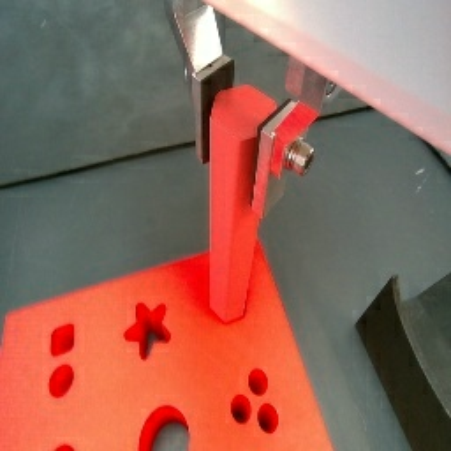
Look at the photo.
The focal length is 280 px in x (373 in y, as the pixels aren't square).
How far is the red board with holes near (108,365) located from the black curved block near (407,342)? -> 0.237 metres.
